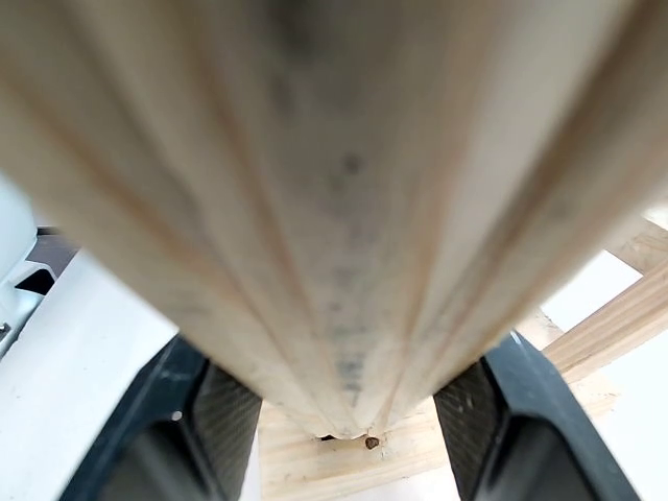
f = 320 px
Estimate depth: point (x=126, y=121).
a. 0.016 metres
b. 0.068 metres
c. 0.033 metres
c
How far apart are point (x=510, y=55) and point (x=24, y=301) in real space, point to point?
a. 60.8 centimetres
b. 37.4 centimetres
b
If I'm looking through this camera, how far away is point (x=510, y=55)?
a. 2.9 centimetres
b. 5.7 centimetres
a
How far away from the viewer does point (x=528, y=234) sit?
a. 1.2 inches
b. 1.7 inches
b
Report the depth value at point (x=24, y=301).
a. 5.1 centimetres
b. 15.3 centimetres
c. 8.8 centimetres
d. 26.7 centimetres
d
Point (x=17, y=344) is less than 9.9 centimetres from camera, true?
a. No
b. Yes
a
